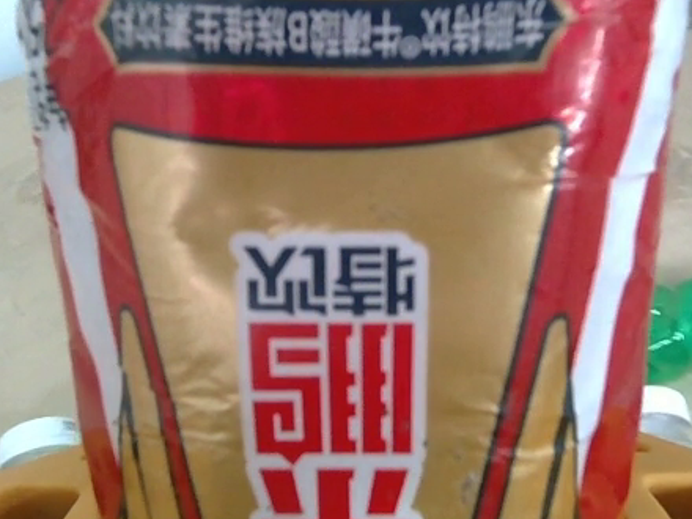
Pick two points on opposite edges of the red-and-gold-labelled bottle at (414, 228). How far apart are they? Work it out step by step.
True size: about 5.6 cm
Endpoints: (54, 228), (656, 228)
Size in pixels = 656 - 54 = 602 px
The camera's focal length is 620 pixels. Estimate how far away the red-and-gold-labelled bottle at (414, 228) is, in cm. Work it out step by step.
Distance from the camera = focal length * true size / size in pixels = 620 * 5.6 / 602 = 5.8 cm
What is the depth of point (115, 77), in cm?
5.3
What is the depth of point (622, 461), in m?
0.059
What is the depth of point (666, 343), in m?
0.357
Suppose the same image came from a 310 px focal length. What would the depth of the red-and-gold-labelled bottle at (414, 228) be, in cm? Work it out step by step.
Distance from the camera = focal length * true size / size in pixels = 310 * 5.6 / 602 = 2.9 cm
